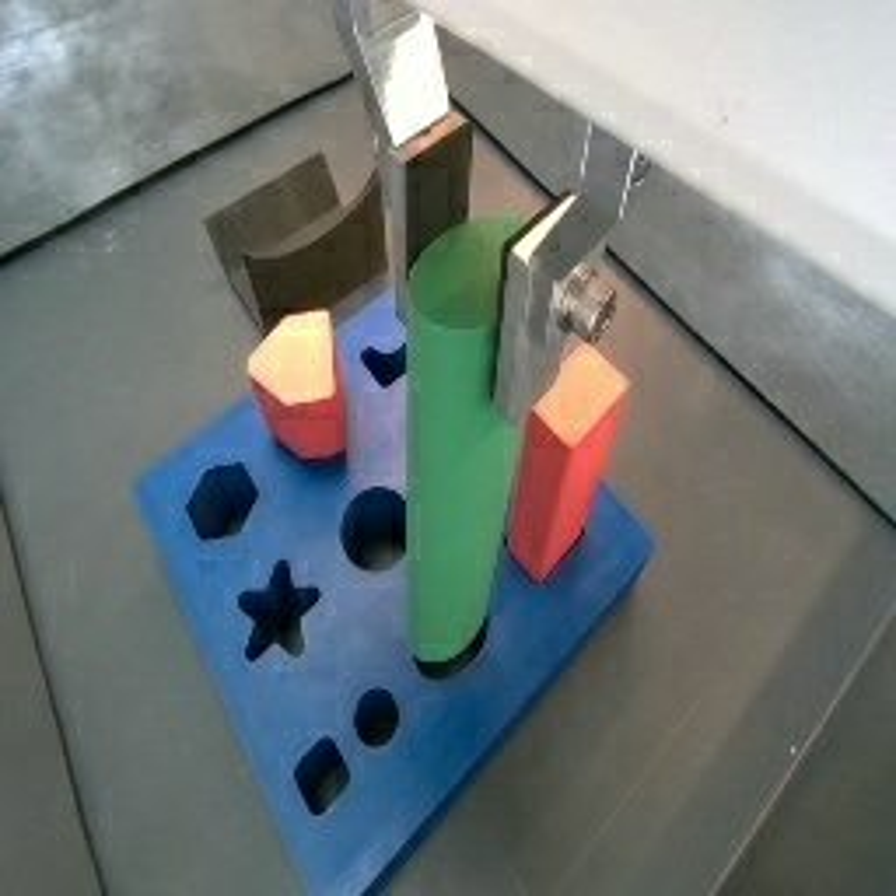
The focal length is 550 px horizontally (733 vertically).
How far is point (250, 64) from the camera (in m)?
0.580
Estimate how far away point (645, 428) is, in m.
0.416
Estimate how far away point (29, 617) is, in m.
0.354
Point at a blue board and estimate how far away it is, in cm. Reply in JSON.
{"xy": [351, 750], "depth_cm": 27.4}
